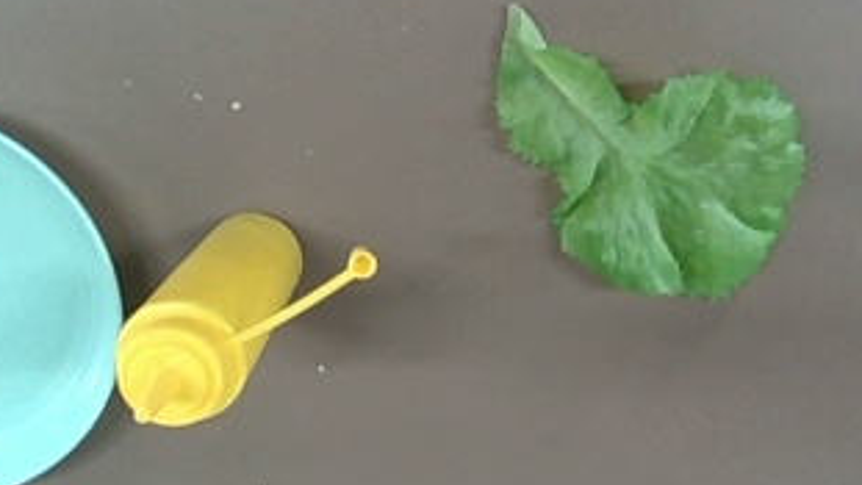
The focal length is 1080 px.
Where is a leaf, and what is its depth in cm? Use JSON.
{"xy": [677, 181], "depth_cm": 51.1}
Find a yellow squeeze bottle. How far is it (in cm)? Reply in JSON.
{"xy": [192, 342], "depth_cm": 37.7}
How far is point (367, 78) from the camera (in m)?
0.503
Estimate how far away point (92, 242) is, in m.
0.502
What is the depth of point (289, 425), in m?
0.549
